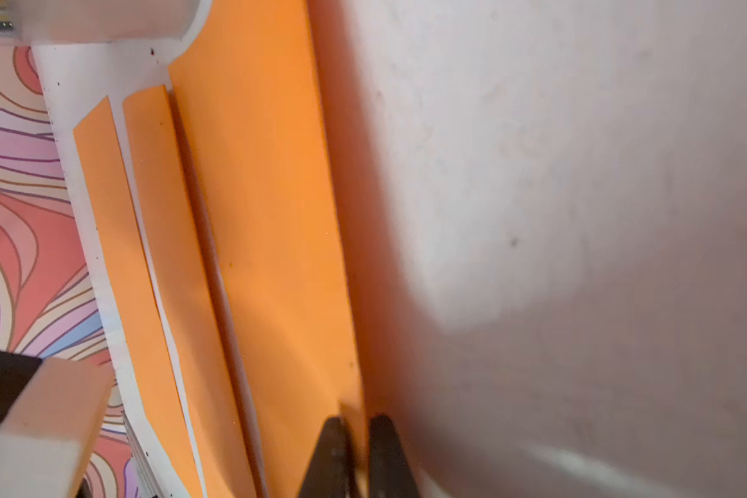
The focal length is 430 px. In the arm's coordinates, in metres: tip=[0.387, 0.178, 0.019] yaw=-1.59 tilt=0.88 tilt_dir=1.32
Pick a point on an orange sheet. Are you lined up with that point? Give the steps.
Orange sheet: pixel (217, 410)
Going straight down, the gripper lands at: (369, 439)
Offset right in the image ~ -0.126 m
Offset up in the image ~ -0.083 m (as if seen from straight overhead; perspective puts the point's pixel above the landing spot)
Image right, in the arm's axes = (cos(yaw), sin(yaw)) = (cos(-1.59), sin(-1.59)) = (-0.019, -1.000)
Image up, in the arm's axes = (-sin(yaw), cos(yaw)) = (1.000, -0.019)
Move = offset right * image right + offset up * image up = -0.126 * (-0.019, -1.000) + (-0.083) * (1.000, -0.019) = (-0.081, 0.128) m
Target = tip + move = (0.387, 0.178) + (-0.081, 0.128) = (0.306, 0.306) m
Length of the move = sqrt((-0.081)**2 + 0.128**2) = 0.151 m
Lined up (within 0.02 m)? 0.151 >= 0.02, so no
